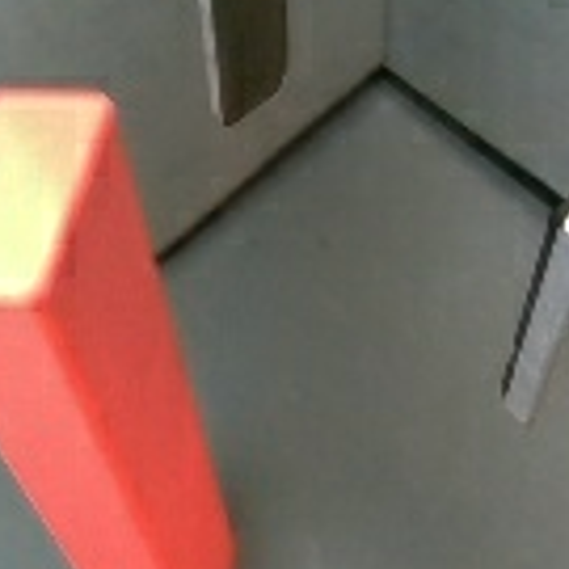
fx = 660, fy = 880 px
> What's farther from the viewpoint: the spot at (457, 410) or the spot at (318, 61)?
The spot at (318, 61).
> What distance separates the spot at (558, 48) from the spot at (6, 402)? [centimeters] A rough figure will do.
About 27 cm.
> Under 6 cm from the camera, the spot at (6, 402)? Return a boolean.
False
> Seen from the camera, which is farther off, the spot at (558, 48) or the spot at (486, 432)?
The spot at (558, 48).
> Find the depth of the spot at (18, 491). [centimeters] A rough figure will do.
About 27 cm.
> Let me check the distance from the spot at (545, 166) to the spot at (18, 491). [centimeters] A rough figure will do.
About 26 cm.
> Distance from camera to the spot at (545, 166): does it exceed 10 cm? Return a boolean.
True
